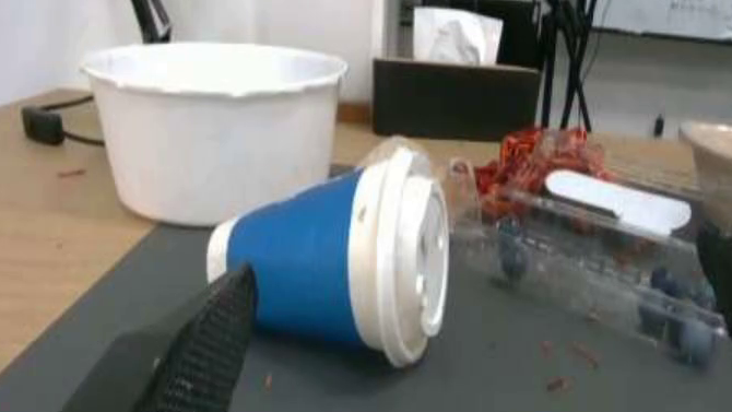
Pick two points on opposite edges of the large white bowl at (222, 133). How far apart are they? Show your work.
Actual size ≈ 18.2 cm
Edge pixels: (103, 133), (333, 133)
Size in the image = 333 - 103 = 230 px
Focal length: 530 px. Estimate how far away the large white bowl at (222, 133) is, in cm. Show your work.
Distance from the camera = focal length × actual size / size in the image = 530 × 18.2 / 230 = 41.9 cm
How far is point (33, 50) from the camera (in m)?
0.784
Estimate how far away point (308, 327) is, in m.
0.279
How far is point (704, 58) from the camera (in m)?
2.774
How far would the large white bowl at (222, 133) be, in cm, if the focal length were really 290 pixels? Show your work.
Distance from the camera = focal length × actual size / size in the image = 290 × 18.2 / 230 = 22.9 cm
